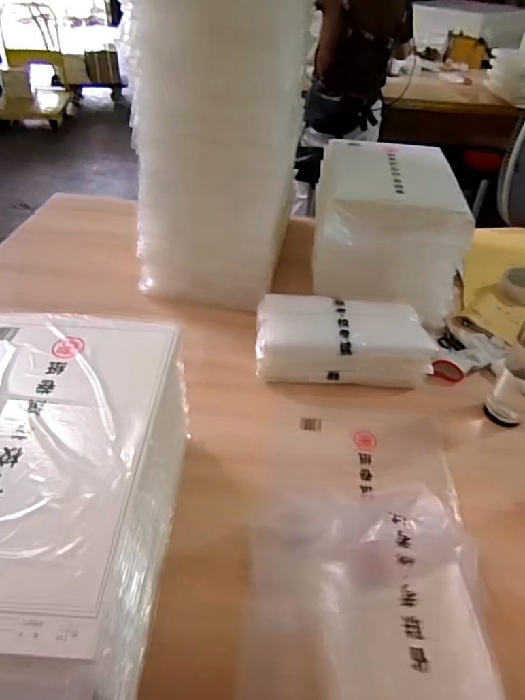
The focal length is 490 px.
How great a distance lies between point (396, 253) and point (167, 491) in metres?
0.607

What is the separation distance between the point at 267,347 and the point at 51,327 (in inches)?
14.29

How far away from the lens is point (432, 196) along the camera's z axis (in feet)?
3.203

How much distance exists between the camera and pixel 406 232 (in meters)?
0.932

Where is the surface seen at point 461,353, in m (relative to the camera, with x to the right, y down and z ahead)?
(0.373, 0.006, 0.925)

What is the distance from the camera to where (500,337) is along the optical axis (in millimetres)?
997

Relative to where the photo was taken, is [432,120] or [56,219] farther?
[432,120]

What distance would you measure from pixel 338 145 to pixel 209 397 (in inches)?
28.53

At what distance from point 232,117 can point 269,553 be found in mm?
705

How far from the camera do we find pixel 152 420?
19.75 inches

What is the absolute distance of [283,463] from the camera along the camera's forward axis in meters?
0.756

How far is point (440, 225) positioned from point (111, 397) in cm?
70.9

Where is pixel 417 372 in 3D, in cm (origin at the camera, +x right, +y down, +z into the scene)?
(26.9, 4.0, 85.7)

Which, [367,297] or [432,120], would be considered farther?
[432,120]

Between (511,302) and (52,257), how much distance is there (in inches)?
45.25

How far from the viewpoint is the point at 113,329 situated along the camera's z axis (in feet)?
2.007

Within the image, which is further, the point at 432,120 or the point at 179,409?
the point at 432,120

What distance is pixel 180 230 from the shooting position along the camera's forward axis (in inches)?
38.76

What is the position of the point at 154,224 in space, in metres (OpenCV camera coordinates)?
(-0.215, -0.249, 0.977)

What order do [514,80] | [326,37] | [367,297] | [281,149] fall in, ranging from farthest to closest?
[514,80] → [326,37] → [367,297] → [281,149]

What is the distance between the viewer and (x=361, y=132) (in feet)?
7.159

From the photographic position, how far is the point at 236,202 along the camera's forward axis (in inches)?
37.07

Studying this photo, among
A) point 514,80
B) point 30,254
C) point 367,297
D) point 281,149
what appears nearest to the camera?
point 281,149
